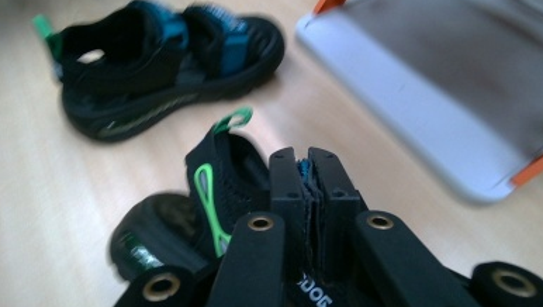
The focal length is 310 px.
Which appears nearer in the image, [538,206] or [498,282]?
[498,282]

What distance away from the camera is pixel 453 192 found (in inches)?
9.04

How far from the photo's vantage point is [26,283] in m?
0.196

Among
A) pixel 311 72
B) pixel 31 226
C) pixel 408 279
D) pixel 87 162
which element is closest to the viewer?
pixel 408 279

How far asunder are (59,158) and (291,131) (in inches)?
7.33

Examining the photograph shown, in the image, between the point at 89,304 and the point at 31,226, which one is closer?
the point at 89,304

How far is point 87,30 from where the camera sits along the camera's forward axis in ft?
0.721

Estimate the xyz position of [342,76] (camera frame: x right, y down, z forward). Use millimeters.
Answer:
(65, -70, 279)

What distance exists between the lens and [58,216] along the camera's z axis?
218mm

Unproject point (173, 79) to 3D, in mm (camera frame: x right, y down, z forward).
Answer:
(-76, -58, 239)

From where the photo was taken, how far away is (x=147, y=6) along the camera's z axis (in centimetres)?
21.4

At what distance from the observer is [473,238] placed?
212 millimetres

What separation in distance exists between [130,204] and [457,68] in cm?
30.8

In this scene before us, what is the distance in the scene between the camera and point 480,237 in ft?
0.699

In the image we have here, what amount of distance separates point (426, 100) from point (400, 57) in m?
0.056

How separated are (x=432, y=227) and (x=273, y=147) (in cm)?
13.1

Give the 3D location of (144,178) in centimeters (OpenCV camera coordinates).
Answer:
(-9.7, 1.9, 23.4)

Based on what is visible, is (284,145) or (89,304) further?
(284,145)

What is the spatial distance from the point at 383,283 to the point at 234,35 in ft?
0.707

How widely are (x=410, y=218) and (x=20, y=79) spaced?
1.176 ft

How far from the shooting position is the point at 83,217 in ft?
0.714

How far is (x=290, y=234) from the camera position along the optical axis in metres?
0.081

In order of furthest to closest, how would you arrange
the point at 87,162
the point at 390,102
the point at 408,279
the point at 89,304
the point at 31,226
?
the point at 390,102, the point at 87,162, the point at 31,226, the point at 89,304, the point at 408,279
